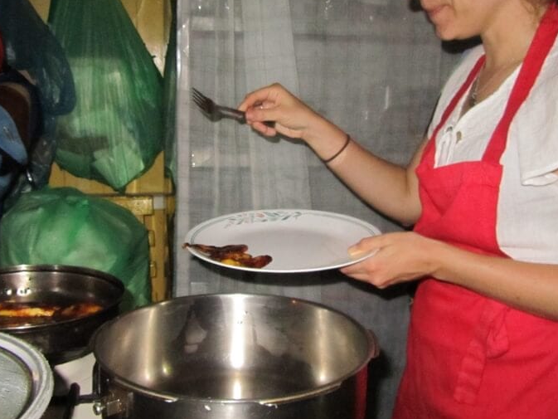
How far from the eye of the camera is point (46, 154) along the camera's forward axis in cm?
216

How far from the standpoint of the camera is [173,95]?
1.89m

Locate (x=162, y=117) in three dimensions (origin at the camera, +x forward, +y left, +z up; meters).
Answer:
(2.20, 0.41, 0.33)

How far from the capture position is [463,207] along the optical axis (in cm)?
109

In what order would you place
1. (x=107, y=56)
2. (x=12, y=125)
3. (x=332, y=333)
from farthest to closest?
(x=107, y=56) > (x=12, y=125) > (x=332, y=333)

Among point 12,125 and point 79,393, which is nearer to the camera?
point 79,393

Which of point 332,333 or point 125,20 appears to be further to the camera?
point 125,20

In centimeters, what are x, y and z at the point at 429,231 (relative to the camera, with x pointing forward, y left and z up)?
(122, -30, -4)

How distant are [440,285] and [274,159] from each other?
77 cm

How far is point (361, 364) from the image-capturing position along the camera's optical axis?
0.80 meters

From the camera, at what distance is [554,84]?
0.98 metres

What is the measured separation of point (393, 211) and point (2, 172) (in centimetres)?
108

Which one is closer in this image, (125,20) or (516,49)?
(516,49)

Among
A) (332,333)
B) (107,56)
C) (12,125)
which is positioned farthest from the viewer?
(107,56)

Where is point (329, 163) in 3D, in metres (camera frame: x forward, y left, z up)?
(1.50, -0.12, 0.11)

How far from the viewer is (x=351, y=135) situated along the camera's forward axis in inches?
75.5

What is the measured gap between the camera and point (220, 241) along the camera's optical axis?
1349 mm

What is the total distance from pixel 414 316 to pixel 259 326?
1.30 ft

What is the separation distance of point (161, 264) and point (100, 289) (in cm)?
132

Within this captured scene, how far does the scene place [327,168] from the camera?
75.0 inches

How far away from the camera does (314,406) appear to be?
74 cm

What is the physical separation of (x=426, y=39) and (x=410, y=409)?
1.15 meters

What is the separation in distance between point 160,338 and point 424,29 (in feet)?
4.38
